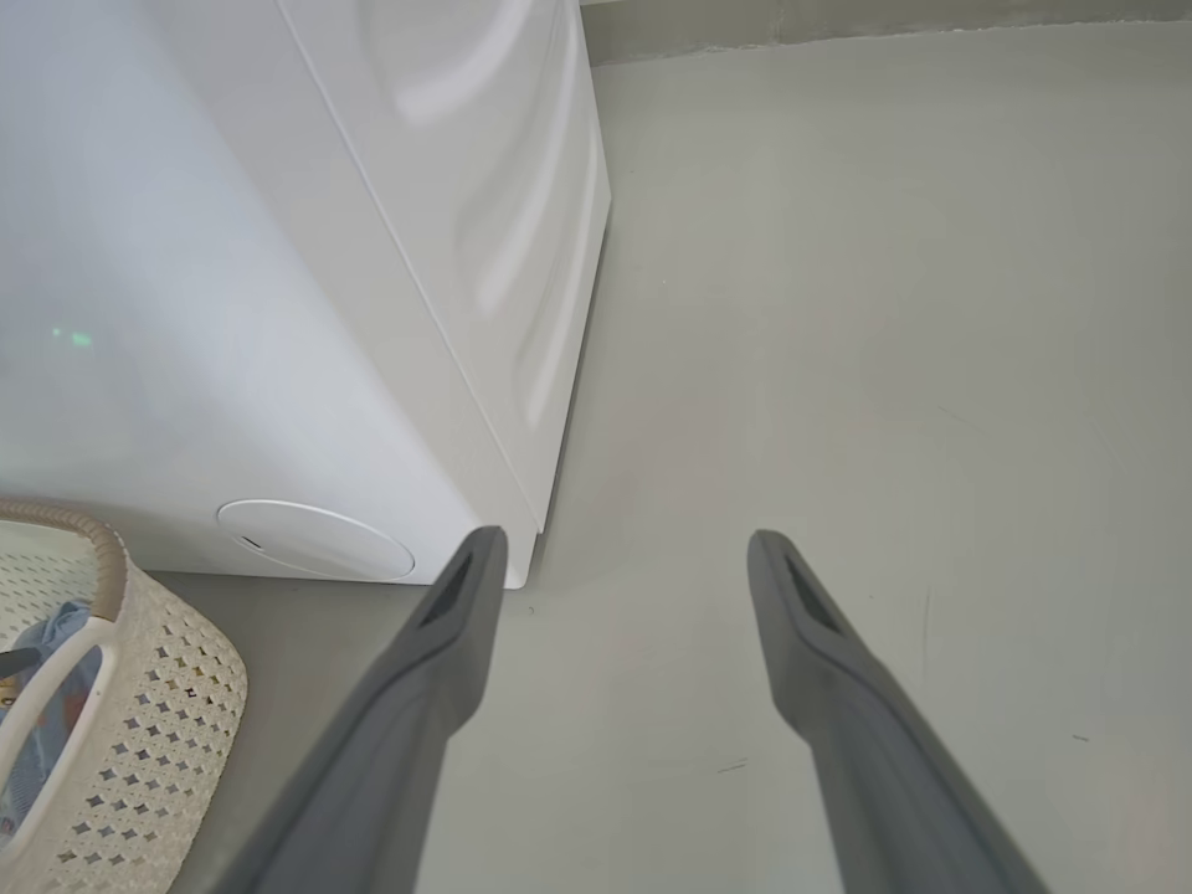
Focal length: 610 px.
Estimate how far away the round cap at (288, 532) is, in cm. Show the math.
Physical size ≈ 10.4 cm
Endpoints: (217, 511), (411, 569)
Size in the image = √((411 − 217)² + (569 − 511)²) = 202 px
Distance from the camera = focal length × physical size / size in the image = 610 × 10.4 / 202 = 31.4 cm
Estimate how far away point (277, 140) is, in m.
0.156
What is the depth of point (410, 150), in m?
0.219
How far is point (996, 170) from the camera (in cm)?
52.3
